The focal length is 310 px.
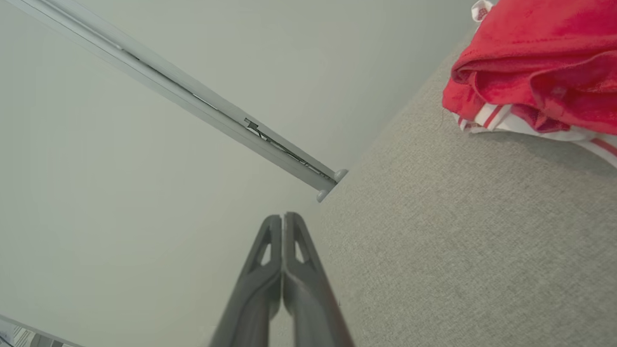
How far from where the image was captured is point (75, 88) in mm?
664

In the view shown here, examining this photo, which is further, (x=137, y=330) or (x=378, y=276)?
(x=137, y=330)

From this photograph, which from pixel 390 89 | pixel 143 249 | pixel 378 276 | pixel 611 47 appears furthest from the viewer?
pixel 143 249

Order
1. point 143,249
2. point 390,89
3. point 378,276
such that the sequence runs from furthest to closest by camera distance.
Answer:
point 143,249, point 390,89, point 378,276

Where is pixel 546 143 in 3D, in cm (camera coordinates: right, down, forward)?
(15.4, -1.9, 21.8)

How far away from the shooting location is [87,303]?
931 millimetres

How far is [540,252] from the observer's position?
180 mm

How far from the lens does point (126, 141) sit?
0.73 metres

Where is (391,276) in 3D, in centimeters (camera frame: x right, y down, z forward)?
(6.6, 8.4, 25.6)

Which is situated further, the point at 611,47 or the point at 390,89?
the point at 390,89

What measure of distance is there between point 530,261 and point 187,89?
689mm

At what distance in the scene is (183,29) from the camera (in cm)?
63.8

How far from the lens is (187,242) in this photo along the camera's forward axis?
867 millimetres

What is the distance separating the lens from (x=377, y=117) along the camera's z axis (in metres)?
0.76

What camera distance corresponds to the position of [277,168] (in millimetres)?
796

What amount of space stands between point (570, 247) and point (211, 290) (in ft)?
3.15

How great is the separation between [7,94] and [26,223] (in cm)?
37.0

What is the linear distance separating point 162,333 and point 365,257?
1.04 m

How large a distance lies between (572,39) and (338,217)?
0.28 metres

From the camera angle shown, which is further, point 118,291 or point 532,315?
point 118,291

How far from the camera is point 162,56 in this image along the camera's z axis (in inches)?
25.81

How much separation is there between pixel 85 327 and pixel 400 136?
1212 millimetres

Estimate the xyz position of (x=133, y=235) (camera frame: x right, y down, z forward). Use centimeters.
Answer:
(-50.1, 17.5, 83.8)
